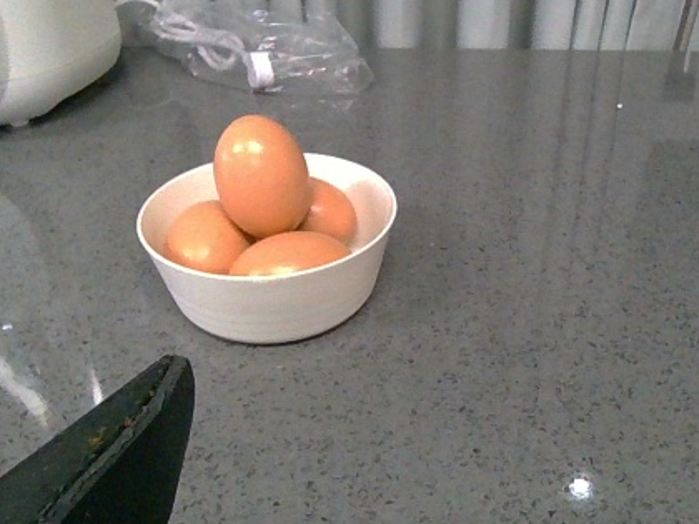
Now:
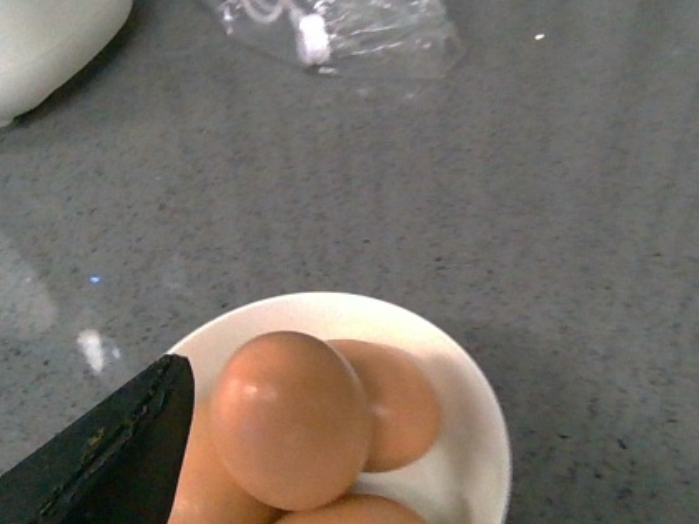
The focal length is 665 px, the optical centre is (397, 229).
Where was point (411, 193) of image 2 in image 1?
[336, 149]
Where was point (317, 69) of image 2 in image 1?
[263, 89]
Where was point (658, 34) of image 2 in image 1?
[516, 70]
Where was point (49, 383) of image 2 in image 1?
[79, 243]
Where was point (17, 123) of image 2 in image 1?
[31, 125]
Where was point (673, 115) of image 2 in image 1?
[524, 108]
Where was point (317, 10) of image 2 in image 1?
[262, 49]
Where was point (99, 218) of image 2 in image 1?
[104, 168]
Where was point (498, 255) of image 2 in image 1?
[398, 174]
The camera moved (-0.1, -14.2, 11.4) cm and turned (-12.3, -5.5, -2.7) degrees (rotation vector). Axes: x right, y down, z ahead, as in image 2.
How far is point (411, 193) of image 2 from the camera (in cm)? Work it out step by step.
Match in image 1: (336, 149)
Lens distortion: small
Corrected for the turn = (336, 149) rotated by (12.3, 5.5, 2.7) degrees = (406, -3)
Parallax in y = -3 − 193 = -196 px
Pixels from centre = -3 − 229 = -232 px
Depth = (focal length × move down − pixels from centre × move ahead) ÷ parallax = (665 × (-14.2) − (-232) × 11.4) ÷ (-196) = (-9443 − (-2644.8)) ÷ (-196) = -6798.2 ÷ (-196) = 34.7 cm
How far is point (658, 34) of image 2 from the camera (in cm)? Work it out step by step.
Match in image 1: (516, 70)
Lens distortion: small
Corrected for the turn = (516, 70) rotated by (12.3, 5.5, 2.7) degrees = (608, -90)
Parallax in y = -90 − 34 = -124 px
Pixels from centre = -90 − 229 = -319 px
Depth = (focal length × move down − pixels from centre × move ahead) ÷ parallax = (665 × (-14.2) − (-319) × 11.4) ÷ (-124) = (-9443 − (-3636.6)) ÷ (-124) = -5806.4 ÷ (-124) = 46.8 cm
